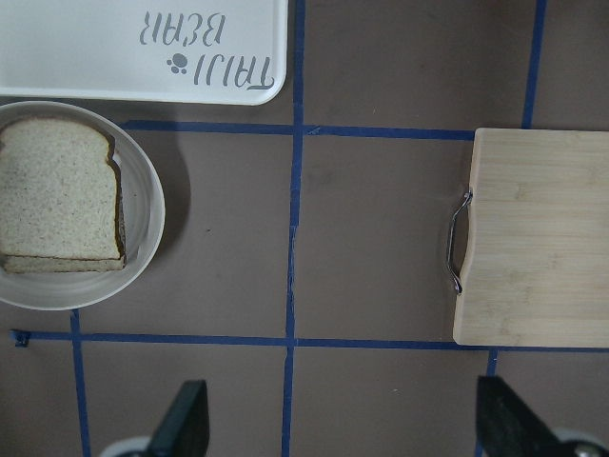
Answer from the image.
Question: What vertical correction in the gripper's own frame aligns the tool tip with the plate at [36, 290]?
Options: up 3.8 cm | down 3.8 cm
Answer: down 3.8 cm

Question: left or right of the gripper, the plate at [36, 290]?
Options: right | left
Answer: left

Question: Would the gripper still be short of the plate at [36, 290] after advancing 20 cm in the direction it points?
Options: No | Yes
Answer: Yes

